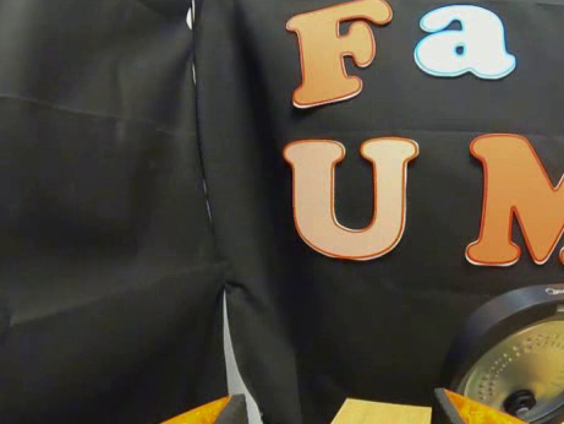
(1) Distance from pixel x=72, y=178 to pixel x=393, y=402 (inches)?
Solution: I get 37.5 in.
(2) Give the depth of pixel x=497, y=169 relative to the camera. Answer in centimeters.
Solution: I'd estimate 73.6 cm.
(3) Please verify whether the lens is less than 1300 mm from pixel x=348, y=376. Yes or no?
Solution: Yes
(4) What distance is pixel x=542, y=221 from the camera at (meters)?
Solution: Depth: 0.692 m.
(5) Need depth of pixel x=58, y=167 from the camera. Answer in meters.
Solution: Depth: 0.643 m.
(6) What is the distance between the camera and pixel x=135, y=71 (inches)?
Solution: Maybe 33.8 in.
